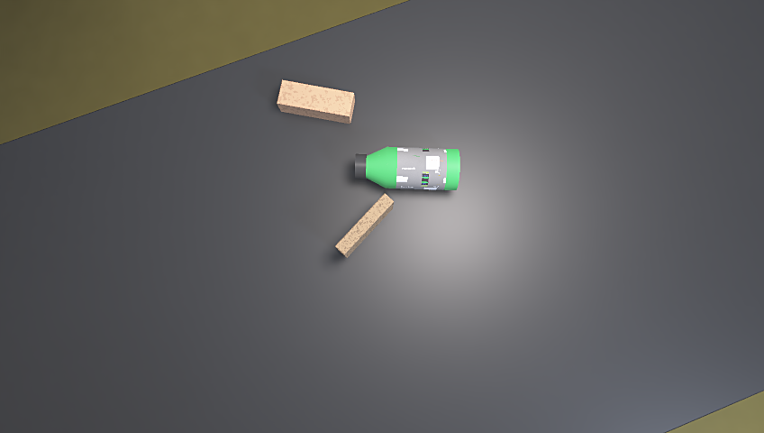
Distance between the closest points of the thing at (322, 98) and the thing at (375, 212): 11 cm
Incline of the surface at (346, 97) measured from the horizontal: 0°
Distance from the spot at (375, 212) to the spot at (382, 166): 6 cm
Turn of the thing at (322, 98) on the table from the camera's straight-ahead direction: 83°
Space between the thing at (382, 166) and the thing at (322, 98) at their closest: 5 cm
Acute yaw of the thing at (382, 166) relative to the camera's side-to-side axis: 2°
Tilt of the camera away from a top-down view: 9°
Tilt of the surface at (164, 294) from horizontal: 0°
